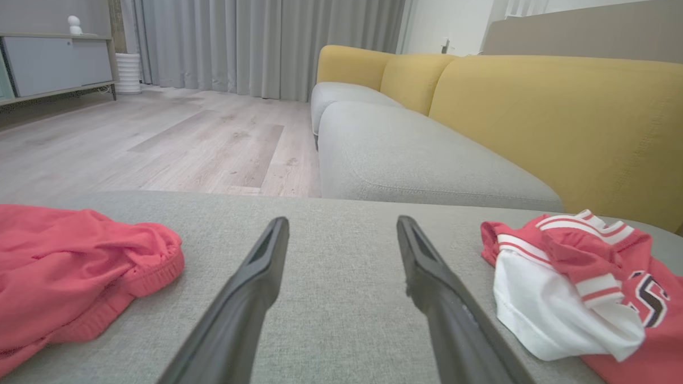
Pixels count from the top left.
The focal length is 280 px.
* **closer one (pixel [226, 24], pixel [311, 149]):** pixel [311, 149]
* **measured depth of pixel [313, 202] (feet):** 1.3
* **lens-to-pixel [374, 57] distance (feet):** 8.6
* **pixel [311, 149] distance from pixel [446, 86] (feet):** 2.9
